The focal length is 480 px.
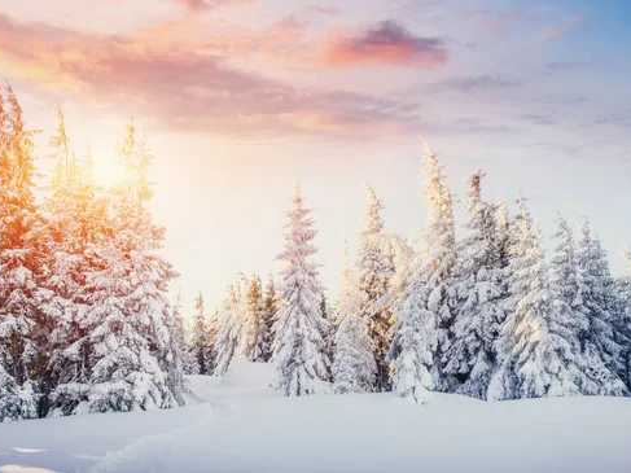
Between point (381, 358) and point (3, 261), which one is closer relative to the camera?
point (3, 261)

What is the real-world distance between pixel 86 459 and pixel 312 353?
2012cm

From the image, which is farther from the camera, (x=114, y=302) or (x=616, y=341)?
(x=616, y=341)

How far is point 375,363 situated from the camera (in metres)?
33.1

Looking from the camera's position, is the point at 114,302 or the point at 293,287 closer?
the point at 114,302

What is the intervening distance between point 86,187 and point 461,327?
21.1 metres

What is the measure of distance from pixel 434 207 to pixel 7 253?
21258 mm

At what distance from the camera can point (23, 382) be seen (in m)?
20.7

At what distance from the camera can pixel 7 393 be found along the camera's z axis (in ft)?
64.3

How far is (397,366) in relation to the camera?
74.9ft

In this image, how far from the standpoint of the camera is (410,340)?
22274mm

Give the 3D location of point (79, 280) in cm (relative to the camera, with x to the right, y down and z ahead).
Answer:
(-1116, 209, 2328)

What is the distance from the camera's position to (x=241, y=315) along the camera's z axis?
61.4 m

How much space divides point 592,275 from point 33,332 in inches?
1232

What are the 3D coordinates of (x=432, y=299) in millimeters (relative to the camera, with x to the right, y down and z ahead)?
(6448, 3506, 26561)

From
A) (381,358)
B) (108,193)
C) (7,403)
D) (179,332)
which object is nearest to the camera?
(7,403)

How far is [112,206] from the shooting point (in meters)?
23.8

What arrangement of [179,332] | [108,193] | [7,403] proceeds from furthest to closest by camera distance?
[179,332] > [108,193] > [7,403]

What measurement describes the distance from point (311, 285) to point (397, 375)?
985 centimetres

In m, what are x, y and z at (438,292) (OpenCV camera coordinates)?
(6.82, 3.08, 26.60)

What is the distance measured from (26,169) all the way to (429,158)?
21.1 metres

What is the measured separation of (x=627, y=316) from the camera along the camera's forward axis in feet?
105

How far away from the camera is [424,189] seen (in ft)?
92.3
